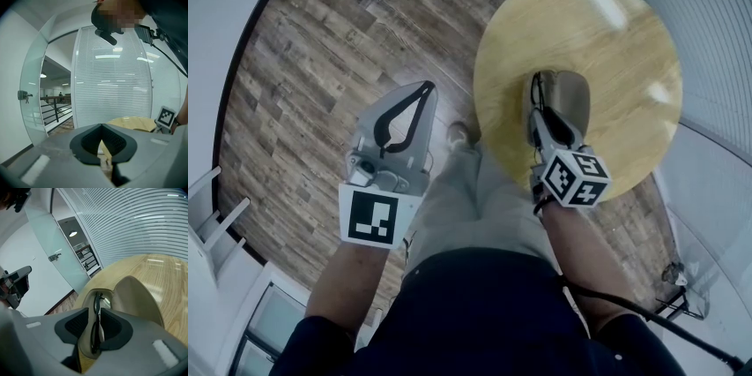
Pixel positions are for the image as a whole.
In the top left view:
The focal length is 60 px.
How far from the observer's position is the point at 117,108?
66.5cm

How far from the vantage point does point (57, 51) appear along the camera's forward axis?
5.608 feet

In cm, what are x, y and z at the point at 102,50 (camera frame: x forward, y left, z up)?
(64.5, -10.3, 61.1)

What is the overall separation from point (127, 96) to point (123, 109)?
0.600 ft

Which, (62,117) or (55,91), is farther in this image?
(55,91)

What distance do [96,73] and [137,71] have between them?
1.829 feet

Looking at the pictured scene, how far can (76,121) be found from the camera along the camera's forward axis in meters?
0.75

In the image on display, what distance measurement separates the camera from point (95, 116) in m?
0.72

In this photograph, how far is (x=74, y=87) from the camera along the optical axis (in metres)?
0.72

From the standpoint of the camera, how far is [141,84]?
0.59 metres

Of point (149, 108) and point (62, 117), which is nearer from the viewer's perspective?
point (149, 108)

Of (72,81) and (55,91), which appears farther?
(55,91)

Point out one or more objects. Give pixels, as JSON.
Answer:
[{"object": "glass door", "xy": [30, 99]}]

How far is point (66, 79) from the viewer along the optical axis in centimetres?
365.1

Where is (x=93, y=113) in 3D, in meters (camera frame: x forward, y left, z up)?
(0.716, 0.010, -0.258)

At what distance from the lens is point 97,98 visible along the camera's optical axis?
27.39 inches

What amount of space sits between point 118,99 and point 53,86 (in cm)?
446.7

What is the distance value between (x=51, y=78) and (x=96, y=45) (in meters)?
4.09
